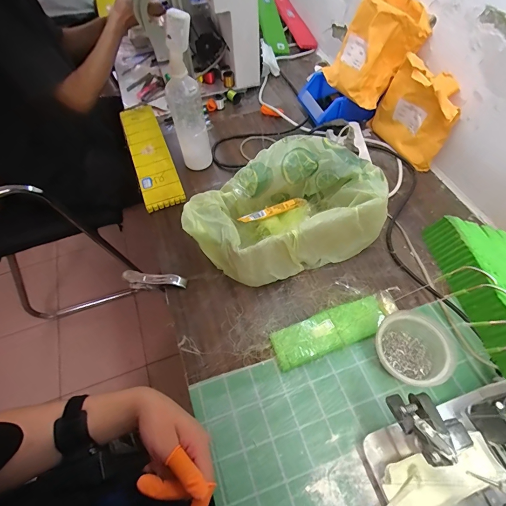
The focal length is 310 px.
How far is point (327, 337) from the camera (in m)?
0.462
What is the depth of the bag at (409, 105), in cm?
62.8
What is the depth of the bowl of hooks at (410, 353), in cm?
43.5
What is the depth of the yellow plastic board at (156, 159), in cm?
72.7
